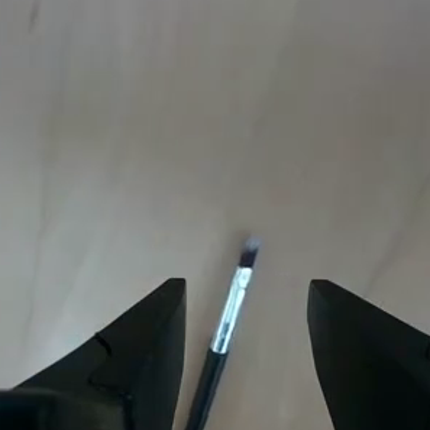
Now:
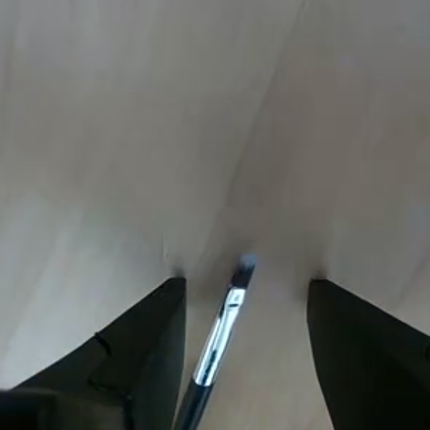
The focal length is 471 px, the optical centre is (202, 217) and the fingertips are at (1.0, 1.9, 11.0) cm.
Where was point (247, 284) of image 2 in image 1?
[252, 264]
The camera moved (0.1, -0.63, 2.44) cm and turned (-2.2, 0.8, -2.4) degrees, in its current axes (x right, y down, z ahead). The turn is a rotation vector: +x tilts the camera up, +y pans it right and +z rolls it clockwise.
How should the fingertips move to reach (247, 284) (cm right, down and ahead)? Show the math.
Same point in image 1: (252, 264)
Lens distortion: small
With the camera's turn undone = (252, 264) rotated by (2.2, -0.8, 2.4) degrees = (244, 248)
Parallax in y = 248 - 284 = -36 px
Pixels from centre = 248 - 217 = 31 px
Depth = (focal length * move down - pixels from centre * move ahead) / parallax = (471 * (-0.63) - 31 * 2.44) / (-36) = (-296.73 - 75.64) / (-36) = -372.37 / (-36) = 10.3 cm
Right of the camera = (x - centre x) * depth / focal length = (247 - 202) * 10.3 / 471 = 1.0 cm
Down from the camera = (y - centre y) * depth / focal length = (284 - 217) * 10.3 / 471 = 1.5 cm
From the fingertips = (right, down, depth) - fingertips = (1.0, 1.5, 10.3) - (1.0, 1.9, 11.0) = (0.0, -0.4, -0.7) cm
Is that point where the fingertips would close? yes
